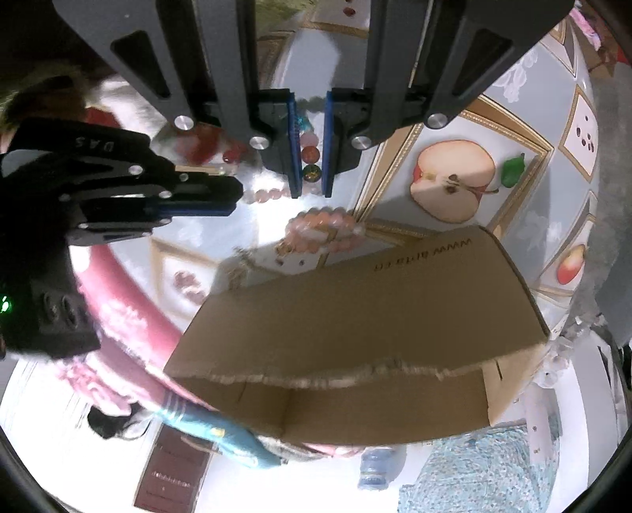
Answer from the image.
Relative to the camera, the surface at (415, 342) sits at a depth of 4.4 in.
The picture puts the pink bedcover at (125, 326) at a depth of 13.4 in.
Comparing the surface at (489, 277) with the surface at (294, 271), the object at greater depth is the surface at (294, 271).
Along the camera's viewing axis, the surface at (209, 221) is 8.5 in out.
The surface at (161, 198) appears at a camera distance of 4.8 in.
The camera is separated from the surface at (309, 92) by 5.5 in.
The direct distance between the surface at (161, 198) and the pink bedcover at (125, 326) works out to 15.4 in.
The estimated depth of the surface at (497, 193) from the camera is 6.0 in.
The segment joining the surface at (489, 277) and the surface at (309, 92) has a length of 6.5 in.
